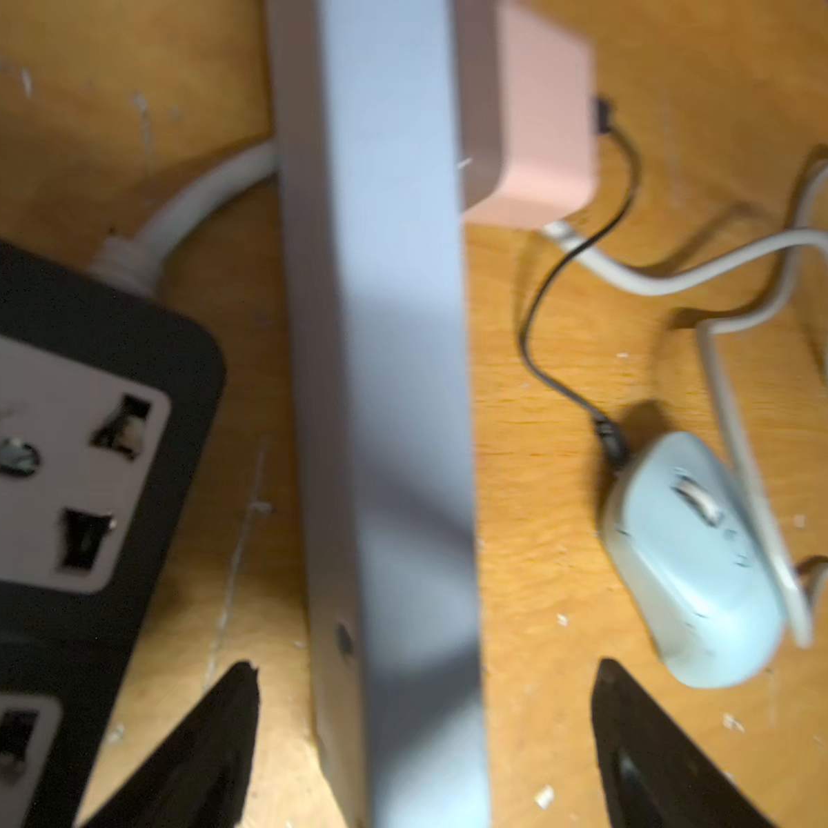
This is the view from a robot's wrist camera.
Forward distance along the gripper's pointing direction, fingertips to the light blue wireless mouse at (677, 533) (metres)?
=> Roughly 0.069 metres.
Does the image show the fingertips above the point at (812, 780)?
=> Yes.
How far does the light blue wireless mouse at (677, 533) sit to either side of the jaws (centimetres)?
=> Around 9.4 centimetres to the right.
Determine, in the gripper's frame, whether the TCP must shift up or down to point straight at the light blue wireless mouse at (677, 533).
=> You'd move down.
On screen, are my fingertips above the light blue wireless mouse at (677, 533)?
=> No.
